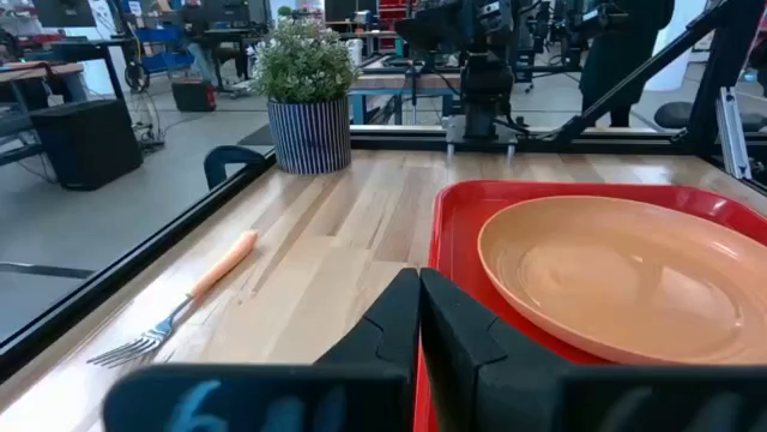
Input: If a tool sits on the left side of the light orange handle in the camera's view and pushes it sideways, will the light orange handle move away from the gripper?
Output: No
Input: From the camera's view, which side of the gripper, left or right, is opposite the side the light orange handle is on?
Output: Right
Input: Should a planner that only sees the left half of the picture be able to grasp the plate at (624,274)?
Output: No
